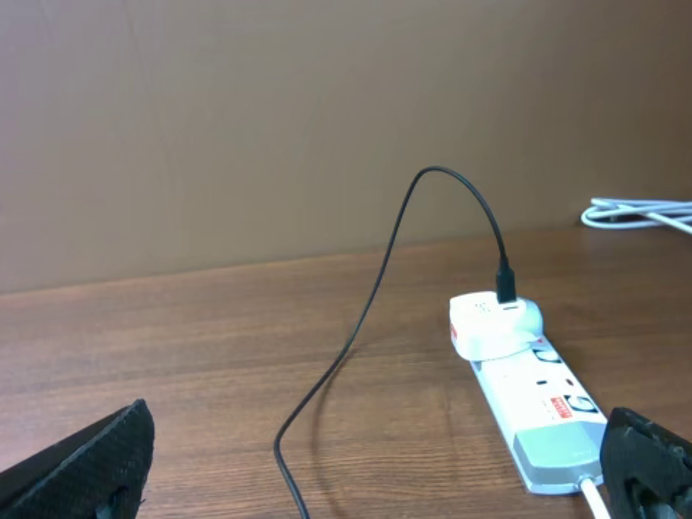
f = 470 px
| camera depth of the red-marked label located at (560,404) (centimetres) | 31 |
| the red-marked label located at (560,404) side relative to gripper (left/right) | right |
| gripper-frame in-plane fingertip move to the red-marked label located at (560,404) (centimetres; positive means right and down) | 12, 15 |
